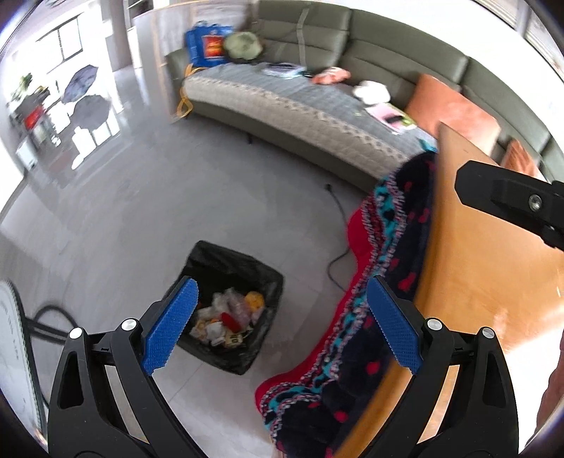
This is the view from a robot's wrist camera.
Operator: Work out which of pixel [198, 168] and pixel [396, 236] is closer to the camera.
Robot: pixel [396, 236]
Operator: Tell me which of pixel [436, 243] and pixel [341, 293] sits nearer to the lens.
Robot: pixel [436, 243]
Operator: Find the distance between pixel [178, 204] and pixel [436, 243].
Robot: about 111.4 centimeters
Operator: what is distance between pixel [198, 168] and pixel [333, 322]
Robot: about 107.9 centimeters
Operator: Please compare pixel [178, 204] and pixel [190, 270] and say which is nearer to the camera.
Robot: pixel [190, 270]
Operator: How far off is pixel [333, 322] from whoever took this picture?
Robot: about 67.0 centimeters
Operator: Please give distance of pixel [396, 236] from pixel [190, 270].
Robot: about 63.7 centimeters
